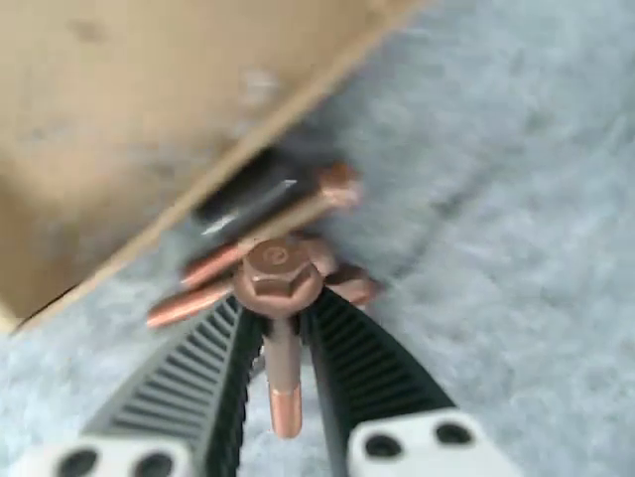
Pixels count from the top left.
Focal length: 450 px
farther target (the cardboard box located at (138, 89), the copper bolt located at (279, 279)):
cardboard box
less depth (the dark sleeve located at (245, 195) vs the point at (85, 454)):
point at (85, 454)
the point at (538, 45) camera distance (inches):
5
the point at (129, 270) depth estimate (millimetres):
167
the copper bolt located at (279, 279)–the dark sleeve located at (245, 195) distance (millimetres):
54
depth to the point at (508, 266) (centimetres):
16
